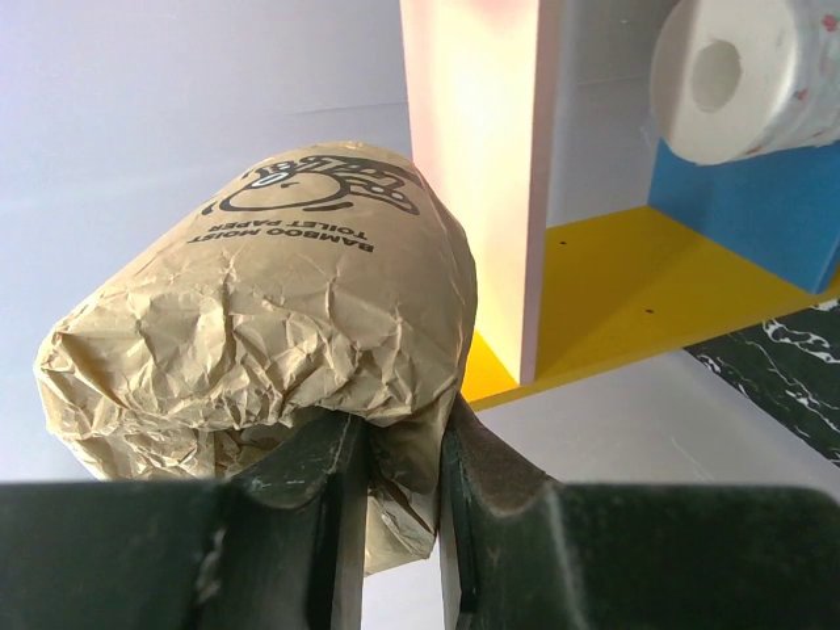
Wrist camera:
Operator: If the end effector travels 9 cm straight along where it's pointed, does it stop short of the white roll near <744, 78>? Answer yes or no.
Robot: yes
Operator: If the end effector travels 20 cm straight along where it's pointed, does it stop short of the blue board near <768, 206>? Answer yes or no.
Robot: yes
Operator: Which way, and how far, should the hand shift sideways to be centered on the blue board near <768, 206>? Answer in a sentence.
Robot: The left/right gap between the gripper fingers and the blue board near <768, 206> measures 11.6 in to the right.
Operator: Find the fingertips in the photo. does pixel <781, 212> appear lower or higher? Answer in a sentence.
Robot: Pixel <781, 212> is higher in the photo.
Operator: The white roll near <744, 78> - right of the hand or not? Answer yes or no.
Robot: yes
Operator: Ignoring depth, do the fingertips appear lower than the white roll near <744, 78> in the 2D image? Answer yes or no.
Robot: Yes.
